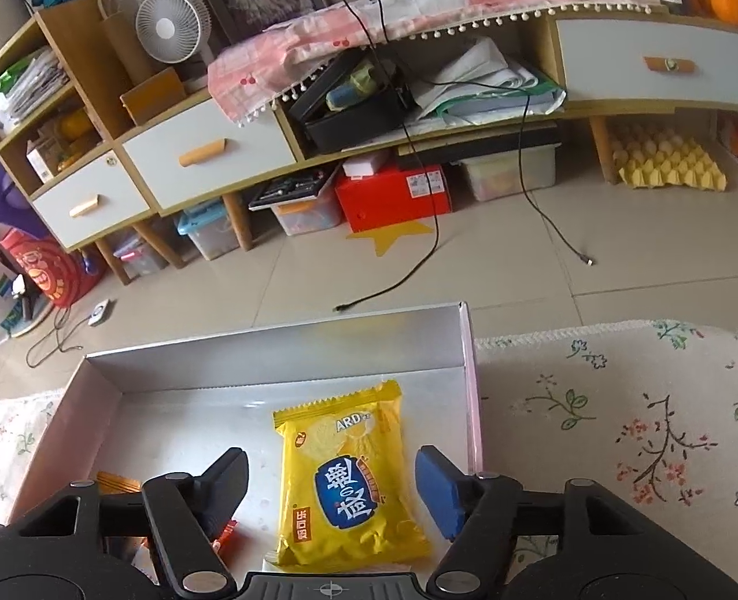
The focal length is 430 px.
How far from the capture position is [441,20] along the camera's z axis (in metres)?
0.637

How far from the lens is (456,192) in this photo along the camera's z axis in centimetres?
91.9

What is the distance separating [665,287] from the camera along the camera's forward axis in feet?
2.008

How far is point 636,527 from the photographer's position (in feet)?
0.205

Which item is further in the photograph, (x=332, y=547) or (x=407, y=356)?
(x=407, y=356)

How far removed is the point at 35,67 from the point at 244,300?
0.773m

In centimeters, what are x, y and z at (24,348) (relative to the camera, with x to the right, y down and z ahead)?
(-123.3, 13.4, 118.1)

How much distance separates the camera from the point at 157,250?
3.518ft

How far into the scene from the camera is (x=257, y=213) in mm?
1049

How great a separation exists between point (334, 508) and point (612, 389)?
14.3 cm

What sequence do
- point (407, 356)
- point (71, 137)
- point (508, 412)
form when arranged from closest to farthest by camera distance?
point (508, 412) → point (407, 356) → point (71, 137)

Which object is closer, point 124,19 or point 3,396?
point 124,19

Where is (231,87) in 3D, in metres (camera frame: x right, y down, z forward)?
(-0.255, -0.420, 0.736)

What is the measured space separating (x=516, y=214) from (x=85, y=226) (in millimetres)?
1069

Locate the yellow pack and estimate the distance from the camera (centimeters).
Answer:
(350, 485), 16.1 centimeters

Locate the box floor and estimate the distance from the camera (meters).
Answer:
[194, 416], 0.243 meters

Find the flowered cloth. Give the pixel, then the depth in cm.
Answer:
[650,416], 16.8 cm

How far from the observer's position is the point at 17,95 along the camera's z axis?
0.693 metres

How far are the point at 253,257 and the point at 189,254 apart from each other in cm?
23.6

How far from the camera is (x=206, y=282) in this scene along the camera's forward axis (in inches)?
40.27
